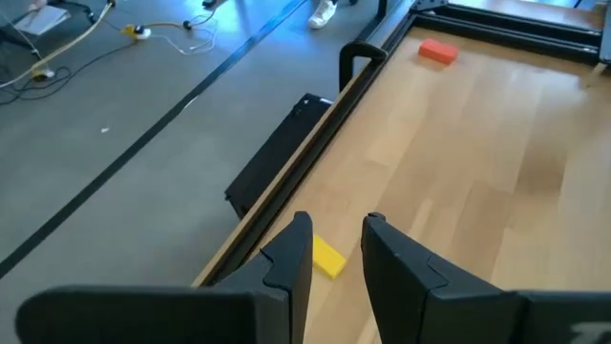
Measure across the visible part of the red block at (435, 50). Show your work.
Real span ≈ 6.5 cm
Edges: (420, 45), (455, 58)
Apparent span = √((455 − 420)² + (58 − 45)²) = 37 px
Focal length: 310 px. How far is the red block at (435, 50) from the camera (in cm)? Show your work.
Depth = focal length × real span / apparent span = 310 × 6.5 / 37 = 54.5 cm
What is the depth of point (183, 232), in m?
1.291
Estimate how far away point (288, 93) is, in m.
1.796
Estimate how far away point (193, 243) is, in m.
1.256
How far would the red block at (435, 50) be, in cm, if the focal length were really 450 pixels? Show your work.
Depth = focal length × real span / apparent span = 450 × 6.5 / 37 = 79.1 cm
